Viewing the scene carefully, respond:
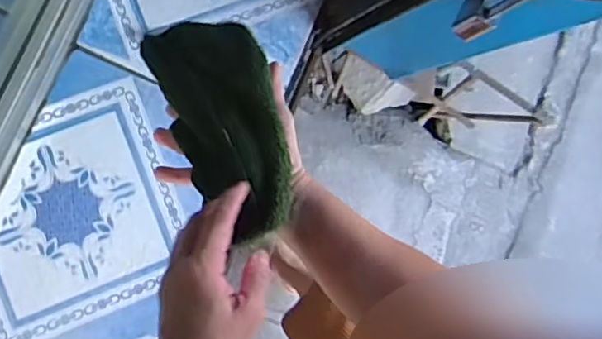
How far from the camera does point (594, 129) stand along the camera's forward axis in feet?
4.94

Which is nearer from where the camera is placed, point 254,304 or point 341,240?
point 254,304

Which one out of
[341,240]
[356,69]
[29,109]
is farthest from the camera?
[356,69]

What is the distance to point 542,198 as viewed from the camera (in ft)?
4.86

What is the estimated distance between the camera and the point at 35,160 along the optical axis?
71.2cm

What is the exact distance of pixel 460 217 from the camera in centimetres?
142.2

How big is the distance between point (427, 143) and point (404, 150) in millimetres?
61

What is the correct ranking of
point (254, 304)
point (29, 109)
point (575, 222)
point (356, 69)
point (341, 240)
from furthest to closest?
point (575, 222), point (356, 69), point (29, 109), point (341, 240), point (254, 304)

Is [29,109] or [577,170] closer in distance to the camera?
[29,109]

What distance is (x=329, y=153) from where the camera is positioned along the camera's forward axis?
4.315 ft

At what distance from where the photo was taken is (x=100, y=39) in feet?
2.42

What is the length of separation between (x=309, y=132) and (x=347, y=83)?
0.478 ft

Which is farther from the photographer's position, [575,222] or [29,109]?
[575,222]

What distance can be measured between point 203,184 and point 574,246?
48.09 inches

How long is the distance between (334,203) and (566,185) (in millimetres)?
1150

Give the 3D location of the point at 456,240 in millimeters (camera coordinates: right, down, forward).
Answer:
(347, 158, 1410)

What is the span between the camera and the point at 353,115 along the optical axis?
54.45 inches

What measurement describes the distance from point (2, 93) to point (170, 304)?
390mm

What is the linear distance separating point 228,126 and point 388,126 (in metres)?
0.94

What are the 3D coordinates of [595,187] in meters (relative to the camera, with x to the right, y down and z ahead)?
(0.693, 0.039, 1.509)

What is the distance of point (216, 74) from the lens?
520mm

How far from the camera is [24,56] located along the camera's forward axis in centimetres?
65.4

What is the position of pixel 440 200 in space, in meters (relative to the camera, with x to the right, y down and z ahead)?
(0.316, 0.069, 1.419)
